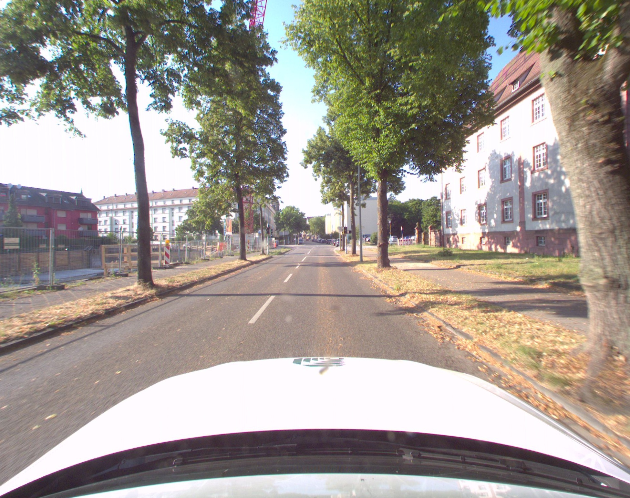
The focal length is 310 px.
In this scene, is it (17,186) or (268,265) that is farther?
(17,186)

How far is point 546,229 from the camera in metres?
21.0

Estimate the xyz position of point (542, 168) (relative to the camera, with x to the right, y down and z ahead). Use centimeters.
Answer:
(1538, -540, 2110)

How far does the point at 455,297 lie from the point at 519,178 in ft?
68.5

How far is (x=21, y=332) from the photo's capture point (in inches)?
210

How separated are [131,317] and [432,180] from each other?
15004 mm

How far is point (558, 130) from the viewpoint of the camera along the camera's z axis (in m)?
3.42

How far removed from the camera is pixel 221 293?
9.72m

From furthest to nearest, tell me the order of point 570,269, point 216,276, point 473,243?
1. point 473,243
2. point 216,276
3. point 570,269

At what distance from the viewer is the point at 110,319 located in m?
6.71

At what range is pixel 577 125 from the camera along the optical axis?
3.24 m

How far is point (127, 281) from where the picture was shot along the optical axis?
1202 centimetres

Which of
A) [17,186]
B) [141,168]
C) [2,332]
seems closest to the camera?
[2,332]

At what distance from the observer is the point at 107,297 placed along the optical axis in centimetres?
846

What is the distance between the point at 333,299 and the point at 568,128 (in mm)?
5959

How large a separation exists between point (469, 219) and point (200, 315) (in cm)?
3088

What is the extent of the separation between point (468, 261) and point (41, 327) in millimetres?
16932

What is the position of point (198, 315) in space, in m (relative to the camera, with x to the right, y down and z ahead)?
(-2.49, 1.39, 6.71)

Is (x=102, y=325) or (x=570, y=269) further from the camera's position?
(x=570, y=269)

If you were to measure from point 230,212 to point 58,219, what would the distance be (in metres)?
66.0

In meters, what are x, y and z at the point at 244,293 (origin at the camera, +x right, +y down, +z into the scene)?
(-2.15, 1.33, 9.63)

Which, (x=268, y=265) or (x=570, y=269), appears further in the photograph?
(x=268, y=265)

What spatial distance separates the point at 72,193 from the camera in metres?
74.2
